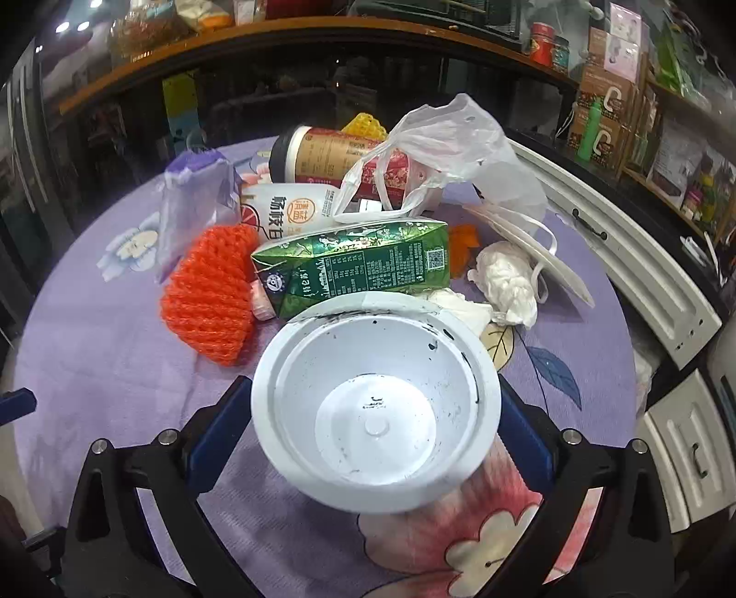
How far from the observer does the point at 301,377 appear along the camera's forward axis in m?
0.110

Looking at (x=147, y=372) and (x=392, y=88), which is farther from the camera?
(x=392, y=88)

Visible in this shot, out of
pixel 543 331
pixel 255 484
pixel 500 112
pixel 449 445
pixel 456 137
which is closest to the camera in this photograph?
pixel 449 445

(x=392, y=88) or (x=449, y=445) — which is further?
(x=392, y=88)

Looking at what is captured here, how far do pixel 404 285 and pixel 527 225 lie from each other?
99 millimetres

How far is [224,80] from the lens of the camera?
1.050 metres

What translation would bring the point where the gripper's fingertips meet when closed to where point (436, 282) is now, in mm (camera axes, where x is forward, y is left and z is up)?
(47, -42, 46)

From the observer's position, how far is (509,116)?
101.5 cm

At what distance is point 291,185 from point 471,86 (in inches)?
55.21

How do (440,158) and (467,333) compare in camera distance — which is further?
(440,158)

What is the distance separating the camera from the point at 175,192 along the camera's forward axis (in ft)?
0.450

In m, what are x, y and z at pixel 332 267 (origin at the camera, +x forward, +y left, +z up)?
(0.160, 0.020, 0.017)

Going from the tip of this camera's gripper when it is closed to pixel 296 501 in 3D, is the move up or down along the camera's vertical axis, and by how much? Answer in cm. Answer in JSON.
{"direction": "down", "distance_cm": 6.5}

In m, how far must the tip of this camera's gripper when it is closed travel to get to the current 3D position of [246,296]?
0.084

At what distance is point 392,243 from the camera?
16.2 centimetres

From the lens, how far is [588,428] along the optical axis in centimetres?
13.1

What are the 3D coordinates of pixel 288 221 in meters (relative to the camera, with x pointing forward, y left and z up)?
(0.196, 0.058, 0.055)

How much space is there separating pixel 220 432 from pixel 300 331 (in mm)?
52

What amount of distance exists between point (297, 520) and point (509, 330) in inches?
7.24

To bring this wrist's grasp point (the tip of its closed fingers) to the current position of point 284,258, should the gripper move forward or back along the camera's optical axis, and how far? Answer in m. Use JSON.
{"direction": "forward", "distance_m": 0.026}

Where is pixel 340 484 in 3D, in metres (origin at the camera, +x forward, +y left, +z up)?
(0.078, 0.009, -0.061)

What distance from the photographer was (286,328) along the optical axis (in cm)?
11.3

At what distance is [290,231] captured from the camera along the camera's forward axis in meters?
0.198

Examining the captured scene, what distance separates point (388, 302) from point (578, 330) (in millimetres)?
181

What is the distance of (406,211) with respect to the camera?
17.7 cm

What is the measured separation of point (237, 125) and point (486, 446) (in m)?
1.668

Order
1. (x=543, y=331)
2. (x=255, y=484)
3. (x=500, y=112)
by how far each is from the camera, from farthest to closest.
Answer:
(x=500, y=112) > (x=543, y=331) > (x=255, y=484)
